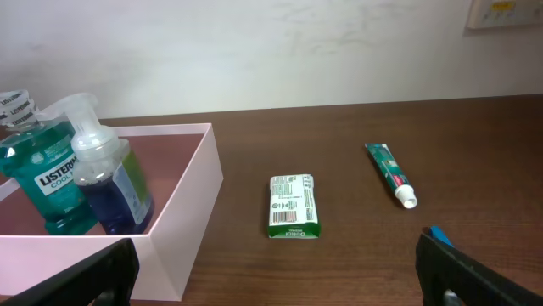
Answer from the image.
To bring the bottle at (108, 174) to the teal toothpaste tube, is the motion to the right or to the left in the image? right
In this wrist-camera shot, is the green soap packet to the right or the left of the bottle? right
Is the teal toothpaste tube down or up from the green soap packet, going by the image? up
